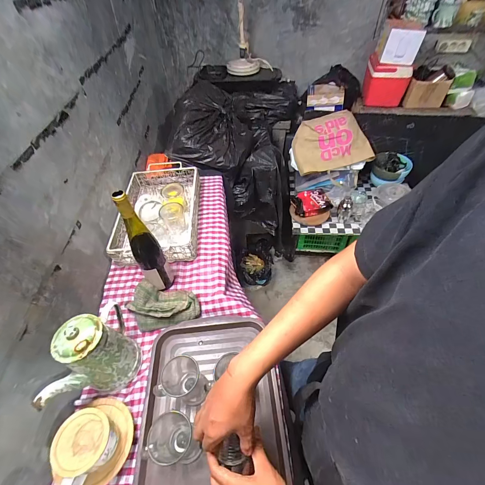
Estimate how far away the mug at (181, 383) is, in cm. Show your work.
Endpoints: (161, 371), (207, 392)
Real size ≈ 11.5 cm
Apparent size = √((207 − 161)² + (392 − 371)²) = 51 px
Focal length ≈ 260 px
Depth = focal length × real size / apparent size = 260 × 11.5 / 51 = 58.6 cm
